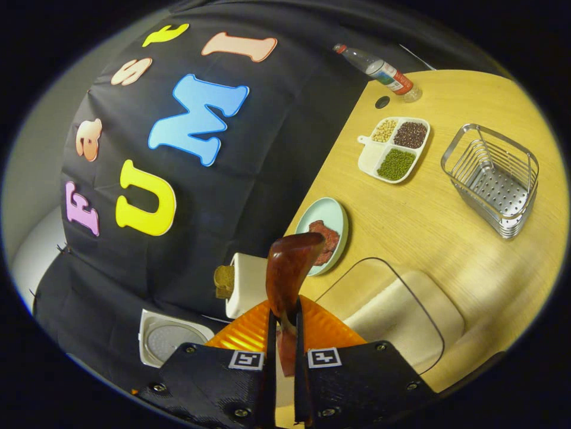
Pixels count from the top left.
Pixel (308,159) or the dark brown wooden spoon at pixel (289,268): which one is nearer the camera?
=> The dark brown wooden spoon at pixel (289,268).
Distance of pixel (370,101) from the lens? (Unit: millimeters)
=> 427 mm.
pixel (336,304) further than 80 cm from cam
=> No.
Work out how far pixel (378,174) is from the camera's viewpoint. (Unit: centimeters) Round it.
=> 33 cm.
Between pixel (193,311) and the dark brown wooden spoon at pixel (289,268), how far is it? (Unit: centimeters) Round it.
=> 113 cm.
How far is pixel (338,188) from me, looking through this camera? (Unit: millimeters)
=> 478 mm.
